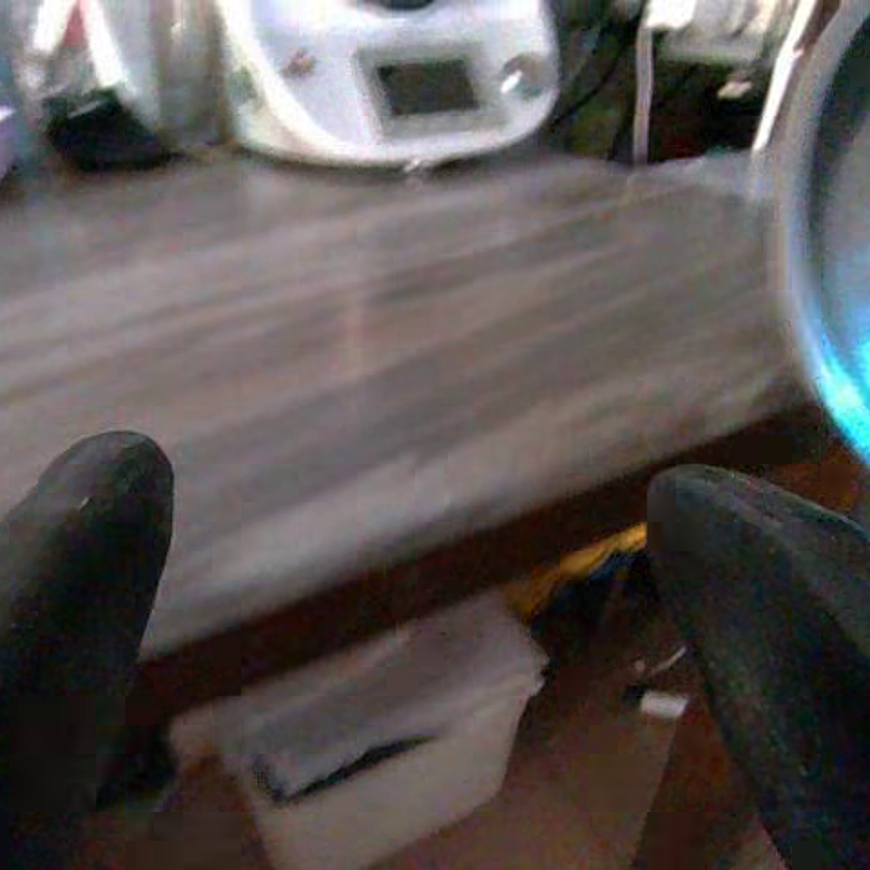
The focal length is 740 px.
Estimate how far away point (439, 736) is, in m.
0.718
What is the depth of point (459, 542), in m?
0.234
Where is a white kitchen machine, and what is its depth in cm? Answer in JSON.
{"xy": [350, 82], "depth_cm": 59.8}
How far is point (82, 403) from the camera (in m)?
0.294
